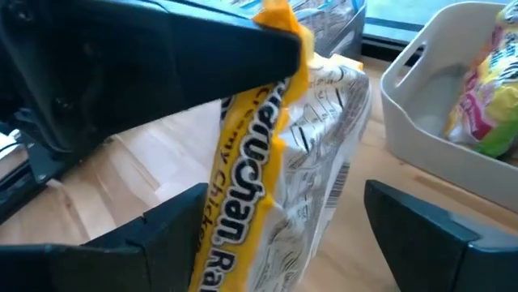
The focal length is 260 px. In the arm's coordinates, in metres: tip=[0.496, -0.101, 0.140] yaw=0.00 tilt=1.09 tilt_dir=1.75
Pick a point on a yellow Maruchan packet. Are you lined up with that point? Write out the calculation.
Yellow Maruchan packet: pixel (275, 162)
Where the gripper would land if lowered straight down: (289, 191)
Gap right in the image ~ 0.003 m
Gap up in the image ~ -0.008 m (measured parallel to the ground, though from here the point appears above the landing spot)
Image right, in the arm's axes = (cos(yaw), sin(yaw)) = (cos(0.00), sin(0.00)) = (1.000, 0.000)
Image up, in the arm's axes = (-sin(yaw), cos(yaw)) = (0.000, 1.000)
Move = gap right * image right + gap up * image up = 0.003 * (1.000, 0.000) + (-0.008) * (0.000, 1.000) = (0.003, -0.008) m
Target = tip + move = (0.496, -0.101) + (0.003, -0.008) = (0.499, -0.109) m
Length of the move = sqrt(0.003**2 + (-0.008)**2) = 0.009 m
Lined up (within 0.02 m)? 0.009 < 0.02, so yes
